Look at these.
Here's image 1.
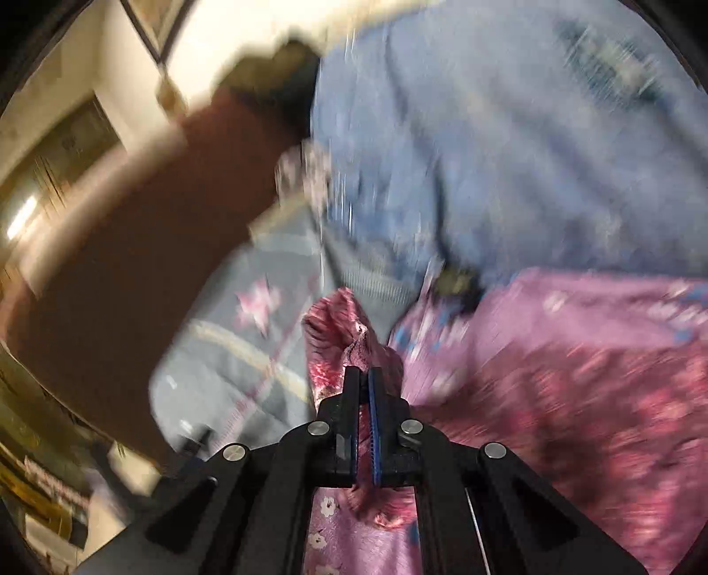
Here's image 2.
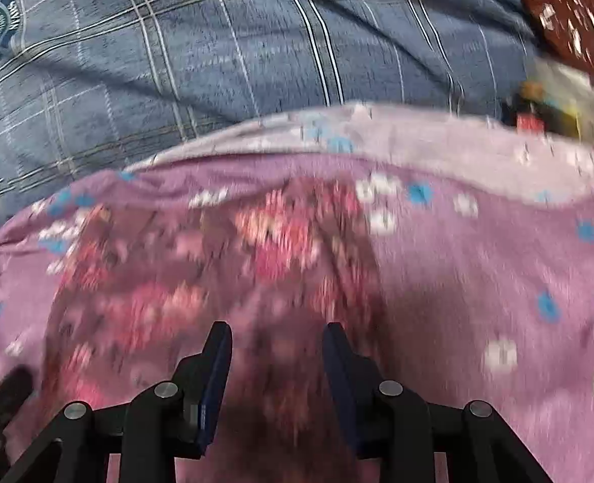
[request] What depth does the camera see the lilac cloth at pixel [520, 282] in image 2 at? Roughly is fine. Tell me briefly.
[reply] Looks like 0.17 meters.
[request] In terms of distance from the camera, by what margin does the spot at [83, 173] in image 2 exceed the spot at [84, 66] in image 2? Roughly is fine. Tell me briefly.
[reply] By about 0.06 meters.
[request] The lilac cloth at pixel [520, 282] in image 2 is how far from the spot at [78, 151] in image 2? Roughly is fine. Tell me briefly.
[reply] About 0.43 meters.
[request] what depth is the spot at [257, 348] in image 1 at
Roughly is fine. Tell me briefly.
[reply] Close to 0.35 meters.
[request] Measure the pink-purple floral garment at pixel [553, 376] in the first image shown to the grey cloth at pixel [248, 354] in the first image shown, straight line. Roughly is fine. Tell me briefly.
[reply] Around 0.36 meters, point to point.
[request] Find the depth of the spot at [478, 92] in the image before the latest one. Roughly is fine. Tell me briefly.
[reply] 0.24 meters, roughly.
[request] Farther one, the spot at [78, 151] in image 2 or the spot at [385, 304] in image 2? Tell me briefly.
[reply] Looks like the spot at [78, 151] in image 2.
